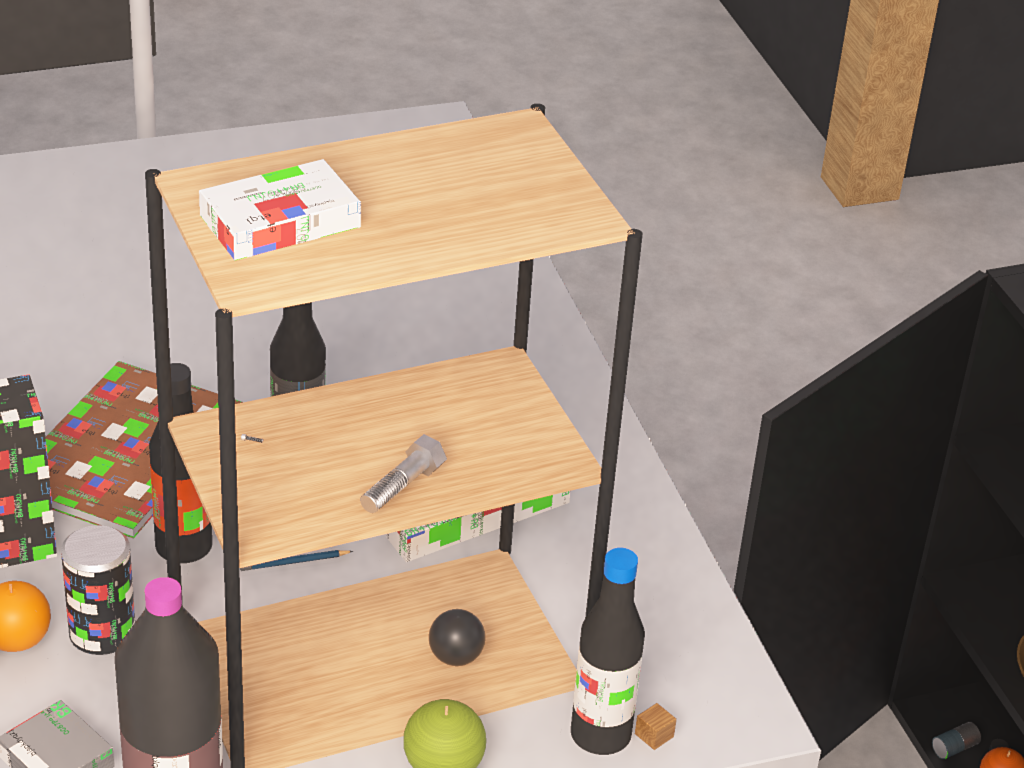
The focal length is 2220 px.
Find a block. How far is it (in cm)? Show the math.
Pixel: (655, 726)
Opposite edges: (640, 713), (670, 739)
Size in pixels = sqrt((670 - 640)^2 + (739 - 713)^2) = 40 px
Real size ≈ 4.0 cm
Depth = focal length * real size / size in pixels = 2220 * 4.0 / 40 = 222.0 cm
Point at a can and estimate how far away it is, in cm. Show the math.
Pixel: (98, 588)
Opposite edges: (93, 526), (105, 654)
Size in pixels = sqrt((105 - 93)^2 + (654 - 526)^2) = 129 px
Real size ≈ 13.1 cm
Depth = focal length * real size / size in pixels = 2220 * 13.1 / 129 = 225.4 cm
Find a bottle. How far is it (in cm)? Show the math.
Pixel: (168, 686)
Opposite edges: (116, 675), (219, 671)
Size in pixels = sqrt((219 - 116)^2 + (675 - 671)^2) = 103 px
Real size ≈ 8.6 cm
Depth = focal length * real size / size in pixels = 2220 * 8.6 / 103 = 185.4 cm
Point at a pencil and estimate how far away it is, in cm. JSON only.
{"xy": [298, 559], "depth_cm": 232.0}
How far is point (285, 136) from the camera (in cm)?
296.3
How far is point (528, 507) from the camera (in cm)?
238.9
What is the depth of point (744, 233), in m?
4.129
